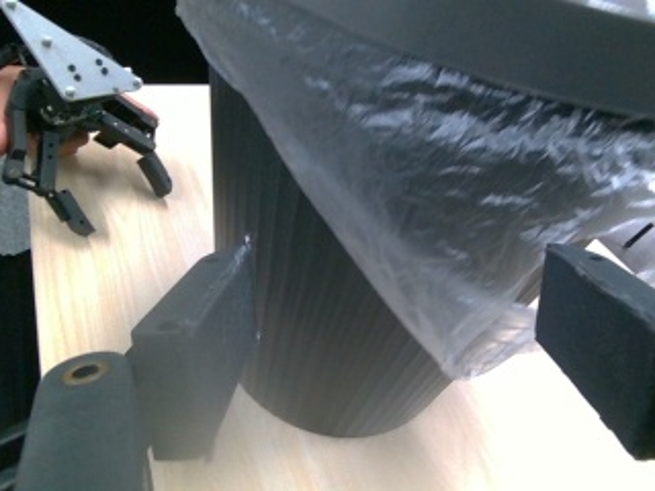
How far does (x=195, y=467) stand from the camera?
0.928 ft

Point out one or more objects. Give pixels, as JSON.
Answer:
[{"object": "clear liner bag", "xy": [459, 195]}]

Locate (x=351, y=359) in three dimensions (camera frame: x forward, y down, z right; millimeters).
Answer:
(236, 60, 13)

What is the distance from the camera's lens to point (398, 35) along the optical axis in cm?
10.7

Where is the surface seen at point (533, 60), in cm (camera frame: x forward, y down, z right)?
(10.0, -4.3, 4.8)

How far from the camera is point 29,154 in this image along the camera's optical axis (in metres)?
0.38

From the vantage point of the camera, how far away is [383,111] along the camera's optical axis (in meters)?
0.12

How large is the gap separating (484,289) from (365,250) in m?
0.04

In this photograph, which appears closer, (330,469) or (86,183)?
(330,469)

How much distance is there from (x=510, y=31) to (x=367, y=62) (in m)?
0.04

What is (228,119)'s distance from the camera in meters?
0.19

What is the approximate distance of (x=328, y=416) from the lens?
11.27 inches

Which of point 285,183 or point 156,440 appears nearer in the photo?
point 156,440

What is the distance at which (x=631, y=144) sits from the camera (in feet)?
0.37

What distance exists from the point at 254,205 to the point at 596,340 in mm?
151

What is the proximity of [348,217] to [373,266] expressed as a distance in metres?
0.02

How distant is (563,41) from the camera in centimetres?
9.6

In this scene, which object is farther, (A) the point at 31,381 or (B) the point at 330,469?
(A) the point at 31,381
